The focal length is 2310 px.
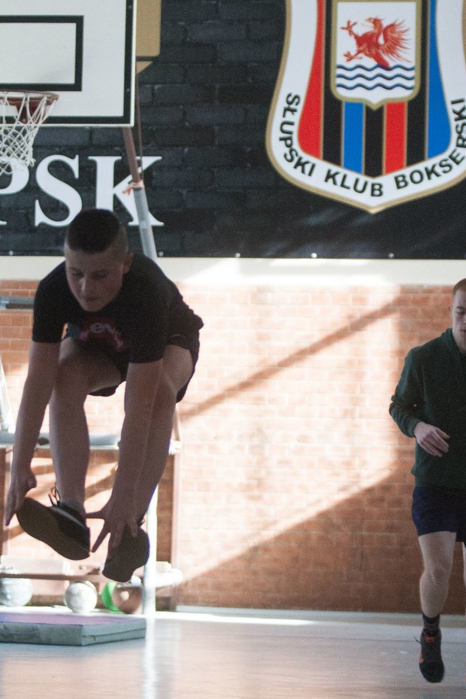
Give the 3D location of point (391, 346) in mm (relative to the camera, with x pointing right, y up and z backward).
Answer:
(1079, 20, -15753)

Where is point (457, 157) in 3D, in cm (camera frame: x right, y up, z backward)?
(154, 131, -1584)

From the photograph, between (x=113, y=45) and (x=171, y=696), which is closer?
(x=171, y=696)

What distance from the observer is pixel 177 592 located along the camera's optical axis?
15996 millimetres

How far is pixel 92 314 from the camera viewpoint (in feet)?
24.5

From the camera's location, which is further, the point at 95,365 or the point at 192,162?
the point at 192,162

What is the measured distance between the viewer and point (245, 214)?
16175 millimetres

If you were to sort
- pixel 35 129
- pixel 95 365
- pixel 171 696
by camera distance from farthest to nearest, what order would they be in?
pixel 35 129 → pixel 171 696 → pixel 95 365

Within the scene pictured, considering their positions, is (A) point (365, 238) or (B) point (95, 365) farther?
(A) point (365, 238)

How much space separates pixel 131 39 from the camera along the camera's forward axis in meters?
14.1

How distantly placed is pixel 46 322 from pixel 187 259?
8.82 metres

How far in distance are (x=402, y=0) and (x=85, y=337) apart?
28.9 ft

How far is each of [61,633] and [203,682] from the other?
7.80 feet

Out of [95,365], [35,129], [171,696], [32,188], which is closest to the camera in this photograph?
[95,365]

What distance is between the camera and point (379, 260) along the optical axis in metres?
15.9

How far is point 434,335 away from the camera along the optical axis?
15655 mm

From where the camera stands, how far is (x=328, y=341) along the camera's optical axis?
15866 mm

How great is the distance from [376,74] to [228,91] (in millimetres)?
1055

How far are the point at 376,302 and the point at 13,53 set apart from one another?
3.19 metres

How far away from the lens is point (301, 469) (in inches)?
624

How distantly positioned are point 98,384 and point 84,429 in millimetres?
305

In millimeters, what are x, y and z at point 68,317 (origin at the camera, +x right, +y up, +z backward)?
(-535, 105, -7494)

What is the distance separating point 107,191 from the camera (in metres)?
16.5
